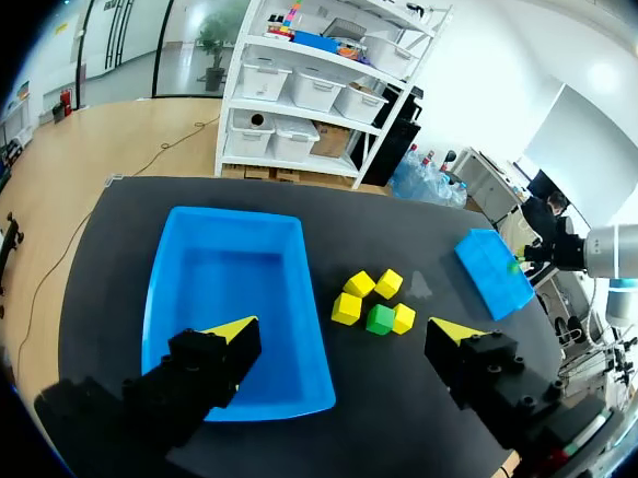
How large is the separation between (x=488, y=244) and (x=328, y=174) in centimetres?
152.4

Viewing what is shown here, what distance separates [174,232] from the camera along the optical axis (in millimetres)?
239

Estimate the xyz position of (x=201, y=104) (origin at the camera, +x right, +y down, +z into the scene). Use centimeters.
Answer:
(-142.2, -155.6, 211.9)

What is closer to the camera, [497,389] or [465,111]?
[497,389]

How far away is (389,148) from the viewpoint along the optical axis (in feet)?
5.733

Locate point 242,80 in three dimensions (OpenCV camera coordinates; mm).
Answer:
(-518, -1003, 1161)

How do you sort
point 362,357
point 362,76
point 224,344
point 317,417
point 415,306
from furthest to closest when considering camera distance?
point 362,76 → point 415,306 → point 362,357 → point 317,417 → point 224,344

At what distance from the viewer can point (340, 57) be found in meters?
1.068

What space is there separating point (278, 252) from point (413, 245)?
0.291m

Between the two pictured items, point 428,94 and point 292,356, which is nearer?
point 292,356

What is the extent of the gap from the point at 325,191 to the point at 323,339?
309 mm

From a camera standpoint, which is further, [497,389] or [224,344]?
[224,344]

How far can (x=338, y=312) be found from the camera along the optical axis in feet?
0.926

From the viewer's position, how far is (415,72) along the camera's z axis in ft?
3.734

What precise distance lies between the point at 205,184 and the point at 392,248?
0.380m

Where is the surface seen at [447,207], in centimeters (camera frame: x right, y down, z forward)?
(41.6, -10.5, 66.6)

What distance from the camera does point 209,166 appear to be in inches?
59.32

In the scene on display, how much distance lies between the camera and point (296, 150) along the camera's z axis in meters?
1.513

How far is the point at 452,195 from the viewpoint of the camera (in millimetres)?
1712

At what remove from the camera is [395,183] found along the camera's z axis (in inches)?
79.94

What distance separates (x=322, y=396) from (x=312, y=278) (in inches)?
7.21

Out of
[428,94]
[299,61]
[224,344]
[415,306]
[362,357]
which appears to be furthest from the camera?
[428,94]

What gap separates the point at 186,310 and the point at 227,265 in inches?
3.38
